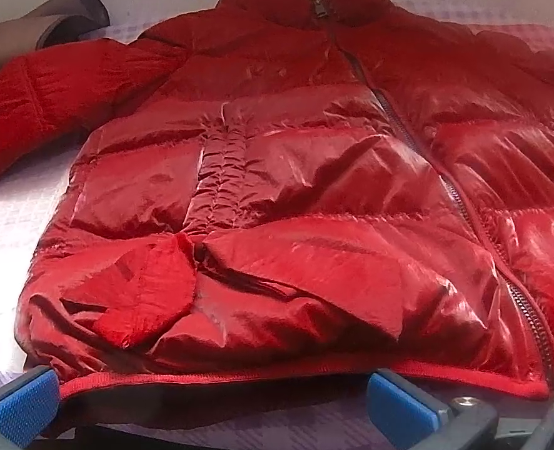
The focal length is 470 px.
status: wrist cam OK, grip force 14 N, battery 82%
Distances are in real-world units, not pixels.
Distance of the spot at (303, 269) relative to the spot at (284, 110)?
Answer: Around 0.193 m.
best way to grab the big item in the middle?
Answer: Pinch the bottom hem gently
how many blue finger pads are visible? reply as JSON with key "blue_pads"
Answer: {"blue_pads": 2}
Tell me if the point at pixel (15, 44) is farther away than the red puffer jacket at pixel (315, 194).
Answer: yes
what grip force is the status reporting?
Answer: Grip force is 14 N.
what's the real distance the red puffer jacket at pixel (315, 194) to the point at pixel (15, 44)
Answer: Around 0.573 m, point to point.
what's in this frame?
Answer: A shiny red puffer jacket with a front zipper is laid out on a checkered cloth, with blue-tipped gripper fingers at the bottom edge.
